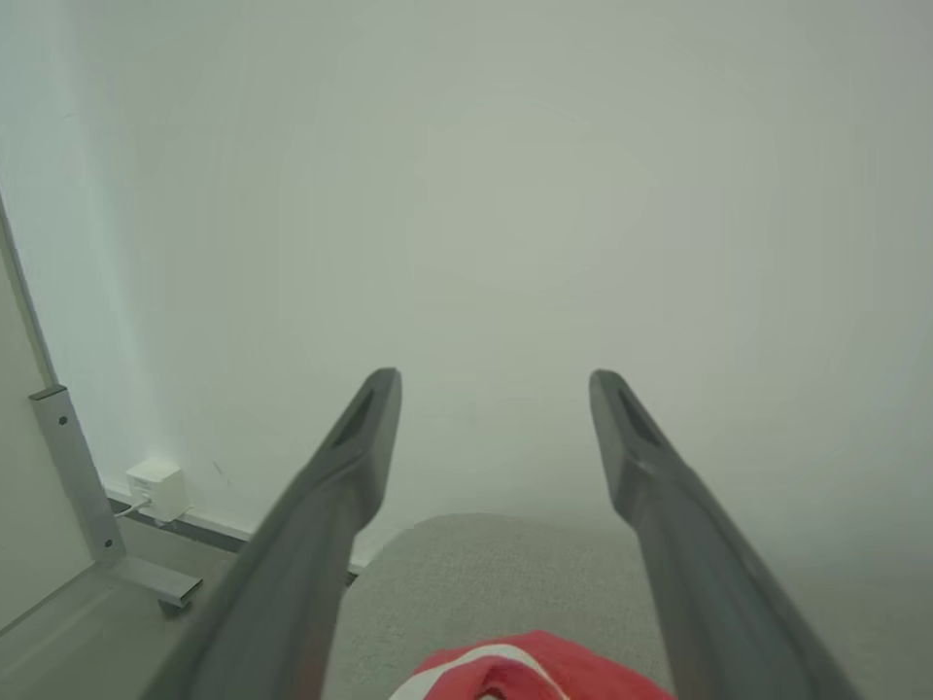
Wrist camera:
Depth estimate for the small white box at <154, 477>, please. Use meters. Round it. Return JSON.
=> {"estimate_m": 0.80}
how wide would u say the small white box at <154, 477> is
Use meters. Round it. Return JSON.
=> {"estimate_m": 0.09}
